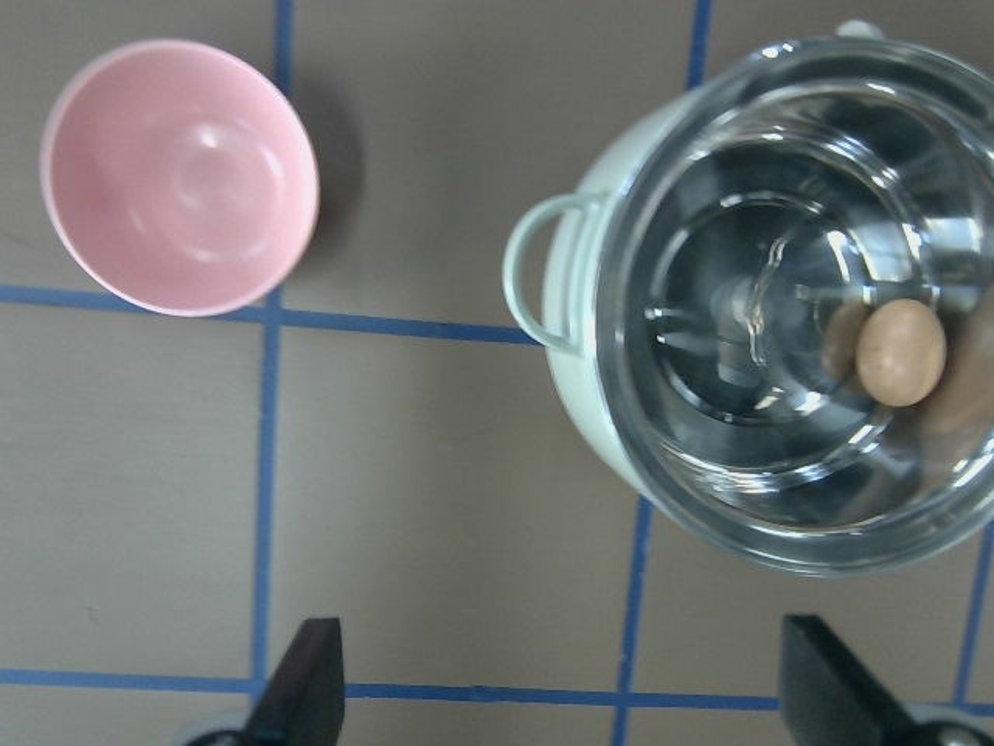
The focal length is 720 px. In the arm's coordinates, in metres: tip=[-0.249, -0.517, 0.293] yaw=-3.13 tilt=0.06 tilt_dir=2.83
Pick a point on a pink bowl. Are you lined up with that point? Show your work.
Pink bowl: pixel (180, 170)
Spot straight below the gripper: (495, 410)
Gap right in the image ≈ -0.176 m
Gap up in the image ≈ 0.143 m
Image right, in the arm's axes = (cos(yaw), sin(yaw)) = (cos(-3.13), sin(-3.13)) = (-1.000, -0.012)
Image up, in the arm's axes = (-sin(yaw), cos(yaw)) = (0.012, -1.000)
Move = gap right × image right + gap up × image up = -0.176 × (-1.000, -0.012) + 0.143 × (0.012, -1.000) = (0.178, -0.141) m
New position = tip + move = (-0.249, -0.517) + (0.178, -0.141) = (-0.071, -0.658) m
Length of the move = √(0.178² + (-0.141)²) = 0.227 m
Lined up (within 0.02 m)? 0.227 ≥ 0.02, so no
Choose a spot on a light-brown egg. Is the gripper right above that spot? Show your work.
Light-brown egg: pixel (903, 338)
Spot straight below the gripper: (495, 410)
Gap right in the image ≈ 0.217 m
Gap up in the image ≈ 0.048 m
Image right, in the arm's axes = (cos(yaw), sin(yaw)) = (cos(-3.13), sin(-3.13)) = (-1.000, -0.012)
Image up, in the arm's axes = (-sin(yaw), cos(yaw)) = (0.012, -1.000)
Move = gap right × image right + gap up × image up = 0.217 × (-1.000, -0.012) + 0.048 × (0.012, -1.000) = (-0.216, -0.051) m
New position = tip + move = (-0.249, -0.517) + (-0.216, -0.051) = (-0.465, -0.568) m
Length of the move = √((-0.216)² + (-0.051)²) = 0.222 m
Lined up (within 0.02 m)? 0.222 ≥ 0.02, so no
